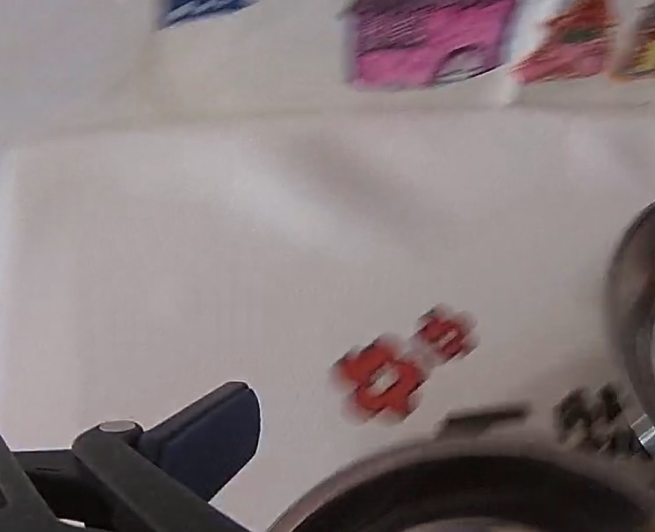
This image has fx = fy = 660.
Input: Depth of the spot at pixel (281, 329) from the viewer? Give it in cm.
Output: 24.0 centimeters
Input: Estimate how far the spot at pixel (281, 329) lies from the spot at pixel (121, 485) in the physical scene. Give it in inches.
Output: 6.2 inches
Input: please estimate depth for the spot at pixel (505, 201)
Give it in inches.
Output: 10.9 inches
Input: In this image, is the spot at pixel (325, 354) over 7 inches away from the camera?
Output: yes
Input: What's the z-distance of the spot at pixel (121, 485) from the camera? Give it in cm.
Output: 8.3 centimeters
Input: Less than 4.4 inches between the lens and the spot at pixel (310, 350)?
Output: no
